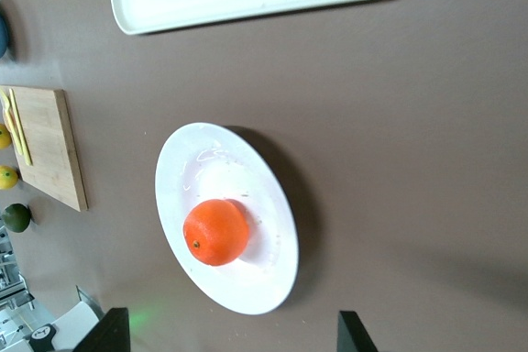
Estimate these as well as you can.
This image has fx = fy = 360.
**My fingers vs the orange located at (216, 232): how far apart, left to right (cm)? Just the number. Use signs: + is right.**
-3.2

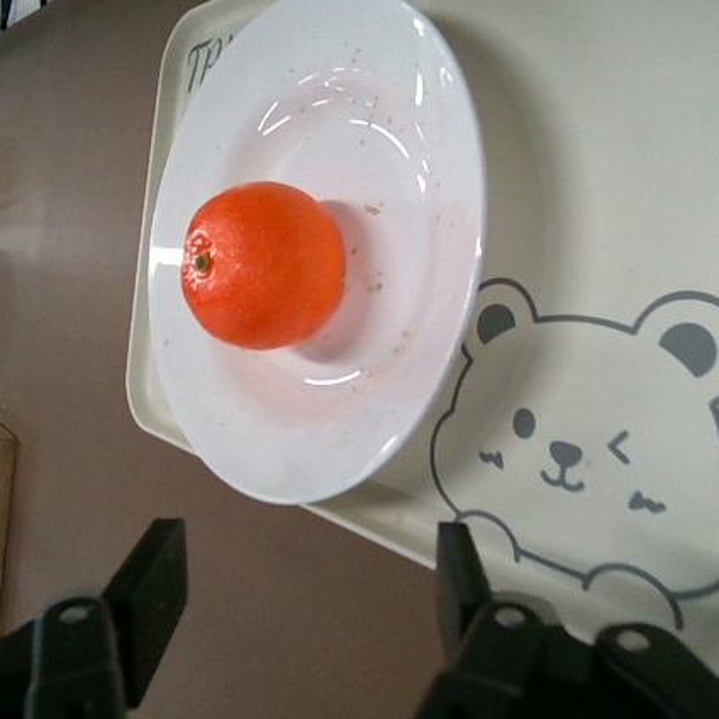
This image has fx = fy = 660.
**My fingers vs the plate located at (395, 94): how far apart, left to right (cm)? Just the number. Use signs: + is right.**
+2.8

